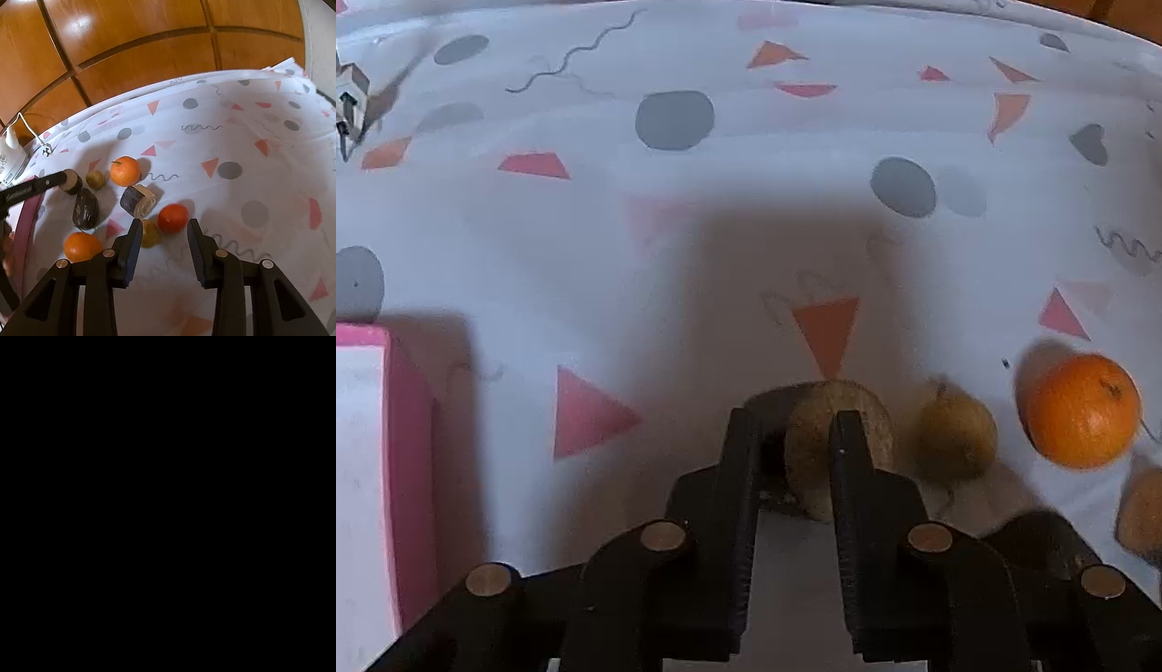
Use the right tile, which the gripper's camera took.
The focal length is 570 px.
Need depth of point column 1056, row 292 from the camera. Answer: Somewhere near 21.5 cm.
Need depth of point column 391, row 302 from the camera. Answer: Somewhere near 15.4 cm.
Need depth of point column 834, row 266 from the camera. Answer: Somewhere near 20.1 cm.
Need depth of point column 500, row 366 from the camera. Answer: Somewhere near 15.3 cm.
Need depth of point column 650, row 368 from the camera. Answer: Somewhere near 16.5 cm.
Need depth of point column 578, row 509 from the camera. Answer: Somewhere near 13.8 cm.
